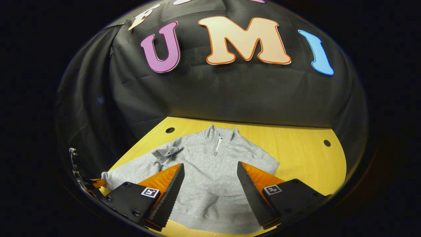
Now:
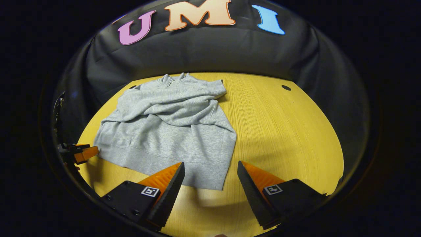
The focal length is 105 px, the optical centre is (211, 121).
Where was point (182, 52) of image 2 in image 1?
[230, 98]
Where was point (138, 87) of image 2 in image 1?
[180, 140]
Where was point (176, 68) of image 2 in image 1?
[222, 115]
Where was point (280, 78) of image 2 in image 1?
[322, 128]
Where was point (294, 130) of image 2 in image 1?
hidden
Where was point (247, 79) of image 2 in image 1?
[296, 137]
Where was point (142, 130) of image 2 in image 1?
[199, 212]
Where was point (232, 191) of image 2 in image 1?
out of view
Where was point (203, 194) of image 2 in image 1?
out of view
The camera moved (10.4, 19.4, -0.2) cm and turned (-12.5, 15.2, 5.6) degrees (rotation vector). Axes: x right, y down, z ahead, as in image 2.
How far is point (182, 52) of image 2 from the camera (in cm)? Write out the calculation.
Same point in image 1: (230, 98)
Lens distortion: too large to triangulate
Estimated depth: about 42.8 cm
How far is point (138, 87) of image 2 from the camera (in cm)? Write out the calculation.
Same point in image 1: (180, 140)
Lens distortion: too large to triangulate
Estimated depth: about 37.7 cm
